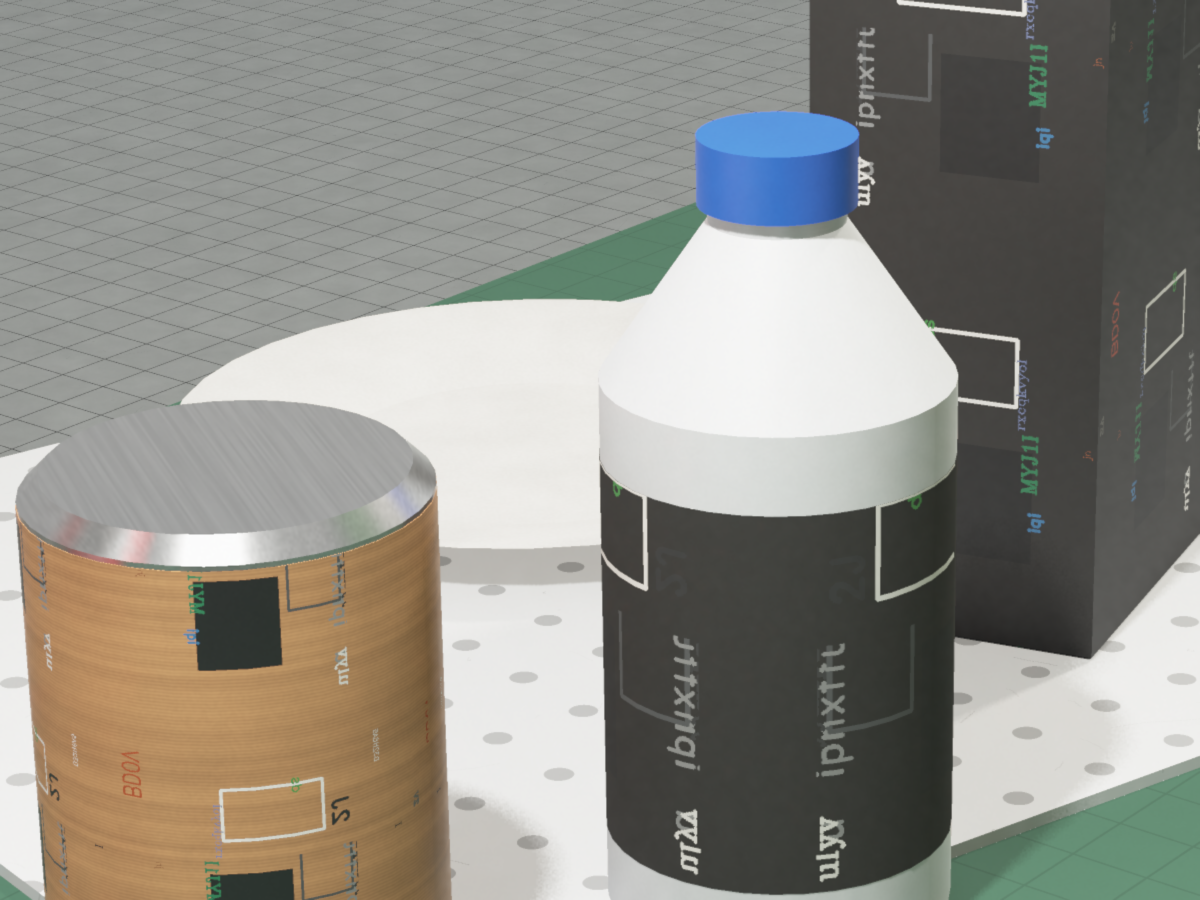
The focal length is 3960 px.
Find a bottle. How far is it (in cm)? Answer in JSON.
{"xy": [778, 549], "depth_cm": 72.0}
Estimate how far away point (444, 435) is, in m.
1.01
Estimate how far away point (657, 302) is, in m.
0.73
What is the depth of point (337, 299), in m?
4.09
